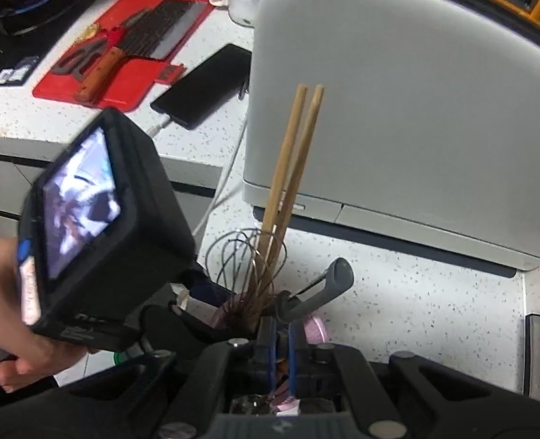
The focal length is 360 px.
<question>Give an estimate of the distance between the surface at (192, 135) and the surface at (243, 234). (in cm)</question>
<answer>15.0 cm</answer>
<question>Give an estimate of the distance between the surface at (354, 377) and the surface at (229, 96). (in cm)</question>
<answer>44.2 cm</answer>
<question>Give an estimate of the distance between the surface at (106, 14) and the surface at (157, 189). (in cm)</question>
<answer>62.2 cm</answer>
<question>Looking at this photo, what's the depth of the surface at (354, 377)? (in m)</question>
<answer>0.075 m</answer>
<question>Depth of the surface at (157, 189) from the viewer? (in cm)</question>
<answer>13.0 cm</answer>
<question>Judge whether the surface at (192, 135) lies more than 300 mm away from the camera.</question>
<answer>Yes</answer>
